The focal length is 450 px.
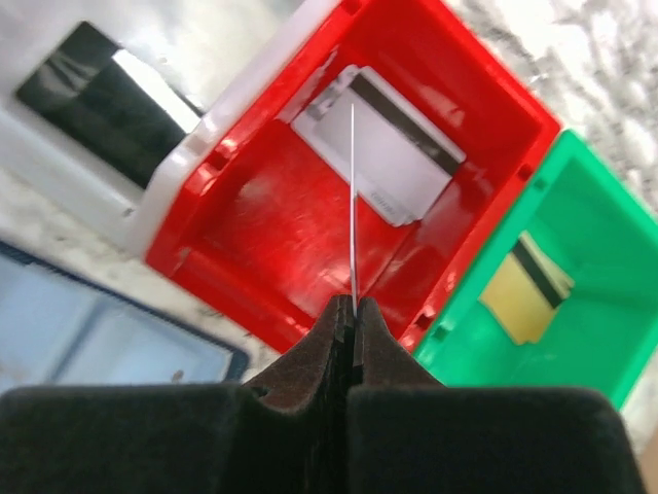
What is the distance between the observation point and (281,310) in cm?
22.3

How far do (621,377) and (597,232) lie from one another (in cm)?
8.3

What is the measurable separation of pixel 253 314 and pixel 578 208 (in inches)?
7.45

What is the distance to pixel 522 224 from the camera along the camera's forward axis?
20.7cm

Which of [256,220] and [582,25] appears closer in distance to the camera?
[256,220]

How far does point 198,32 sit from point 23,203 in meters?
0.128

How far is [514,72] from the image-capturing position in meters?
0.294

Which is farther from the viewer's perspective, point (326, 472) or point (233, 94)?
point (233, 94)

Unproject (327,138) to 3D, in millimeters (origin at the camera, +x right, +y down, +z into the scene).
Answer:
(0, -64, 265)

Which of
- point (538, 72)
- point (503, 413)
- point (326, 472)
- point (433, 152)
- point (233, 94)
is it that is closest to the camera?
point (503, 413)

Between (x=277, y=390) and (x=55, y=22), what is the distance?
10.03 inches

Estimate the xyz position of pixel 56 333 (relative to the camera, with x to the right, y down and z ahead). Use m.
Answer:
(-0.135, 0.043, 0.233)

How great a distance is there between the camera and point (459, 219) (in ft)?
0.746

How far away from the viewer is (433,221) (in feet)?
0.845

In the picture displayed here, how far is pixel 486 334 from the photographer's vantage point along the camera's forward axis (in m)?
0.289

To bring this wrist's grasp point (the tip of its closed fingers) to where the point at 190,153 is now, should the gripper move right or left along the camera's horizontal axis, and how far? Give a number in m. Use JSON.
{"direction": "left", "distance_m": 0.063}

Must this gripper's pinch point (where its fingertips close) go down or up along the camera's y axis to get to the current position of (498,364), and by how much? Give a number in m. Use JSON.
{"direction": "down", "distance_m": 0.060}

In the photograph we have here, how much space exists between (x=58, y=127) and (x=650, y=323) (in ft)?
1.092

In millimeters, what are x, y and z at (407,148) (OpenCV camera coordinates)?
(49, -61, 274)

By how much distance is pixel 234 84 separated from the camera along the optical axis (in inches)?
7.23

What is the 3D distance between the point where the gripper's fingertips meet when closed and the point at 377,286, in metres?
0.117

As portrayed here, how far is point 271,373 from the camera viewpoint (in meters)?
0.085

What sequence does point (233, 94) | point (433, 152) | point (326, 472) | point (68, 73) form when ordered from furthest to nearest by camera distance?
point (433, 152) > point (68, 73) > point (233, 94) > point (326, 472)

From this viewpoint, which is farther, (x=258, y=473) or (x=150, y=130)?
(x=150, y=130)

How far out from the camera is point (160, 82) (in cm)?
25.0

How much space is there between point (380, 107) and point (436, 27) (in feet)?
0.235

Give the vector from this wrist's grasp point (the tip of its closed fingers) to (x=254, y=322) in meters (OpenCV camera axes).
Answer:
(-0.046, 0.018, 0.079)
